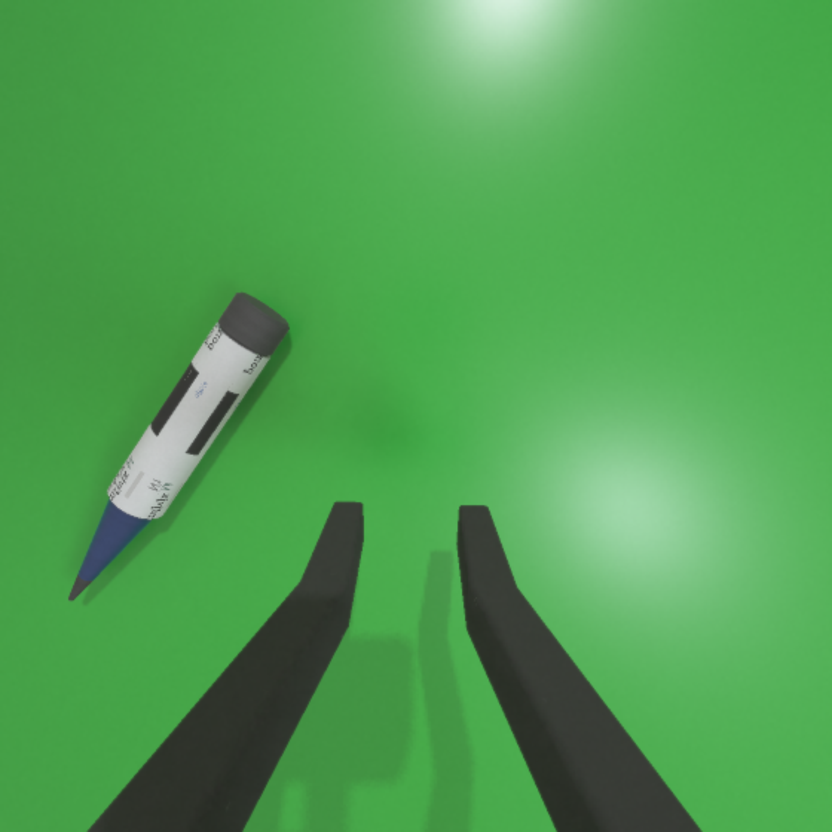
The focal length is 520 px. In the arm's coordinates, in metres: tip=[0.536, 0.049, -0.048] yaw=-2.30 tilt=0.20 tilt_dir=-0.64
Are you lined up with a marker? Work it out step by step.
Marker: at (184, 428)
Where the gripper would land: (414, 477)
Gap right in the image ≈ -0.066 m
Gap up in the image ≈ 0.018 m
Image right, in the arm's axes = (cos(yaw), sin(yaw)) = (cos(-2.30), sin(-2.30)) = (-0.666, -0.746)
Image up, in the arm's axes = (-sin(yaw), cos(yaw)) = (0.746, -0.666)
Move = gap right · image right + gap up · image up = -0.066 · (-0.666, -0.746) + 0.018 · (0.746, -0.666) = (0.057, 0.037) m
Goal = tip + move = (0.536, 0.049) + (0.057, 0.037) = (0.593, 0.086) m
Distance to move = √(0.057² + 0.037²) = 0.068 m
Lined up (within 0.02 m)? 0.068 ≥ 0.02, so no
